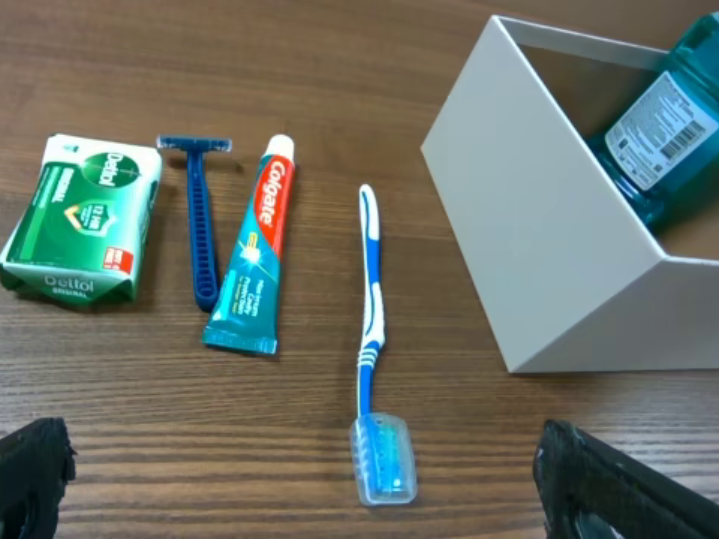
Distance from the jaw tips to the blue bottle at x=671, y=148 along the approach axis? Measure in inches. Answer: 9.5 inches
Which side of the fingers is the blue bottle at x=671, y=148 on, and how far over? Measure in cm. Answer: right 23.5 centimeters
